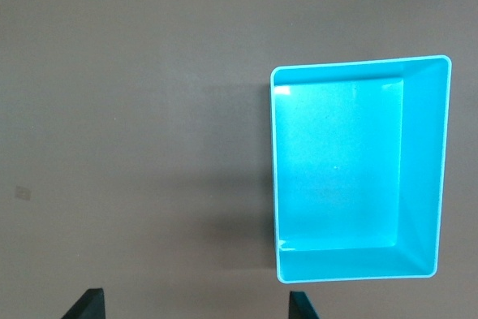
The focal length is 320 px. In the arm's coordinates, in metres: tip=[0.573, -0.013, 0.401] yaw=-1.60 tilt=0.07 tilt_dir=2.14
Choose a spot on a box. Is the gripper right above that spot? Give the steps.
Box: at (336, 167)
Going straight down, the gripper lands at: (224, 183)
Error right in the image ≈ 0.195 m
Error up in the image ≈ 0.027 m
Image right, in the arm's axes = (cos(yaw), sin(yaw)) = (cos(-1.60), sin(-1.60)) = (-0.029, -1.000)
Image up, in the arm's axes = (-sin(yaw), cos(yaw)) = (1.000, -0.029)
Move = error right × image right + error up × image up = 0.195 × (-0.029, -1.000) + 0.027 × (1.000, -0.029) = (0.021, -0.196) m
New position = tip + move = (0.573, -0.013) + (0.021, -0.196) = (0.594, -0.209) m
Length of the move = √(0.021² + (-0.196)²) = 0.197 m
Lined up (within 0.02 m)? 0.197 ≥ 0.02, so no
